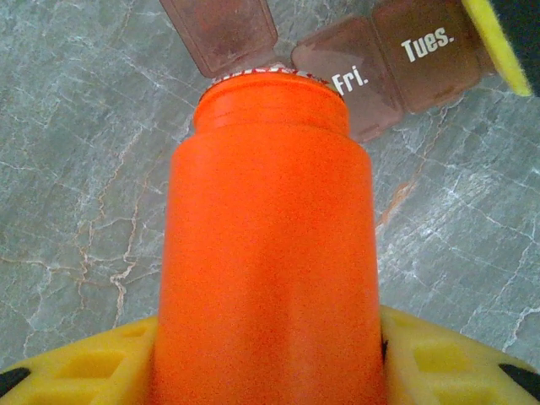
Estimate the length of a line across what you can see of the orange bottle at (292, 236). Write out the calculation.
True span ≈ 4.6 cm
Endpoints: (165, 236), (373, 237)
Apparent span = sqrt((373 - 165)^2 + (237 - 236)^2) = 208 px
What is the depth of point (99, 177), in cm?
13.9
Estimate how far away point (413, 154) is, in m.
0.138
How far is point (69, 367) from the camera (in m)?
0.064
